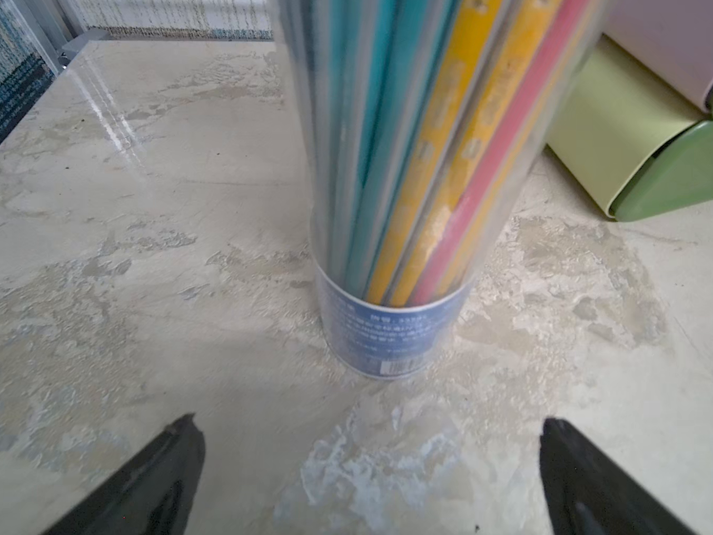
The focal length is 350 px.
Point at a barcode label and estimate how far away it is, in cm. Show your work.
Pixel: (392, 368)
Endpoints: (380, 369), (423, 363)
Apparent span = √((423 - 380)² + (369 - 363)²) = 43 px
True span ≈ 2.0 cm
Distance = focal length × true span / apparent span = 350 × 2.0 / 43 = 16.3 cm
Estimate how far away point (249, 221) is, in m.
0.218
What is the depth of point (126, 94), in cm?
29.2
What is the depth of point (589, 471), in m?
0.080
